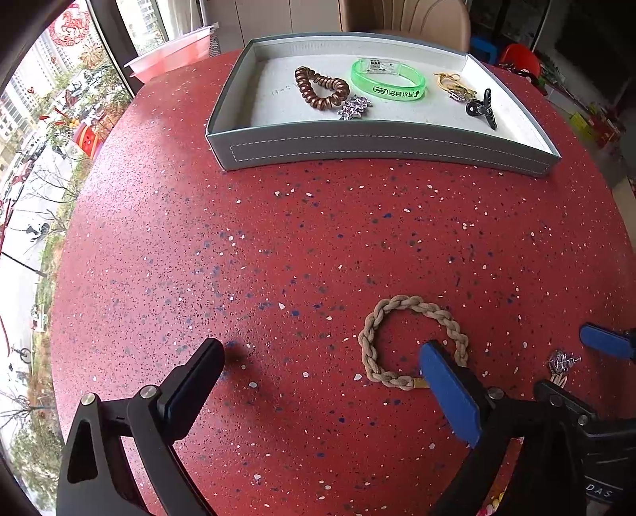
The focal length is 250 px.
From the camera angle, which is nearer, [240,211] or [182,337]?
[182,337]

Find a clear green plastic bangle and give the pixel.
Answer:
(388, 79)

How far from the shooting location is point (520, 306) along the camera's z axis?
118 millimetres

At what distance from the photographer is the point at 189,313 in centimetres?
12.1

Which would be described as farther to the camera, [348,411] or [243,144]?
[243,144]

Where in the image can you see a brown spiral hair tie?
(320, 87)

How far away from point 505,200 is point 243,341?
204 millimetres

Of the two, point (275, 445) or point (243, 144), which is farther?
point (243, 144)

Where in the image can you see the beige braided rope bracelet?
(410,341)

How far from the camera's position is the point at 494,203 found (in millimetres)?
142

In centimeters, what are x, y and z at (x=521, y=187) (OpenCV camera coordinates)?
(17.3, -7.2, 14.9)

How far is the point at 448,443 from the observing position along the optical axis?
9.5 cm

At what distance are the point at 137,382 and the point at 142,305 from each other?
0.049 meters

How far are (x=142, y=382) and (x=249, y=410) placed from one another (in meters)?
0.072

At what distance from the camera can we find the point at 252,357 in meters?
0.114

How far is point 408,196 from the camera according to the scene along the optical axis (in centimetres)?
14.3

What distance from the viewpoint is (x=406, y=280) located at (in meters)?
0.125

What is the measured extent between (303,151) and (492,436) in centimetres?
16.8

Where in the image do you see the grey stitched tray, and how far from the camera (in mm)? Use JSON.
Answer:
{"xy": [382, 147], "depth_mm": 141}

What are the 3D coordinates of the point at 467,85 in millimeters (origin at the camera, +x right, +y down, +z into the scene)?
(186, -235, 201)

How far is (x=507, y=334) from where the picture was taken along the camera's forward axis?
0.113 m
